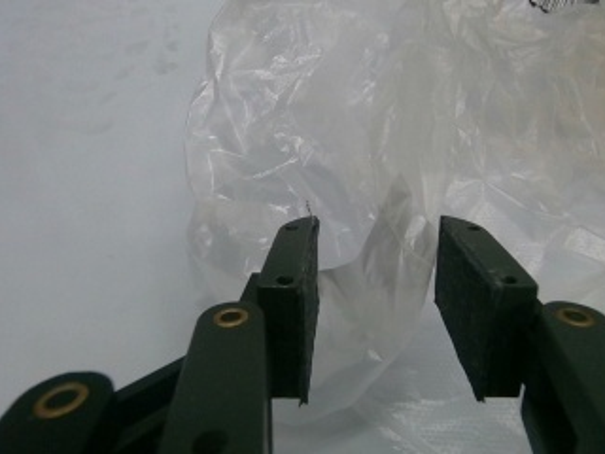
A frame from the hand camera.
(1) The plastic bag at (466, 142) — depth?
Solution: 17.7 cm.
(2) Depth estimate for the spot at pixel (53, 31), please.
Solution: 26.7 cm.
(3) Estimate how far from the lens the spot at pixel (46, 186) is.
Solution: 19.1 cm.
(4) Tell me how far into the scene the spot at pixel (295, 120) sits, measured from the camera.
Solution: 15.4 cm.
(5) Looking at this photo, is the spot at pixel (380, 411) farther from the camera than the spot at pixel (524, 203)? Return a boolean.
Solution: False
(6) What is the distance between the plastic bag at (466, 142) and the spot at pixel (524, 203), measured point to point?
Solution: 3.7 cm.
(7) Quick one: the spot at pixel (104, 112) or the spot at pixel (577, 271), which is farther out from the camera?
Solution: The spot at pixel (104, 112).
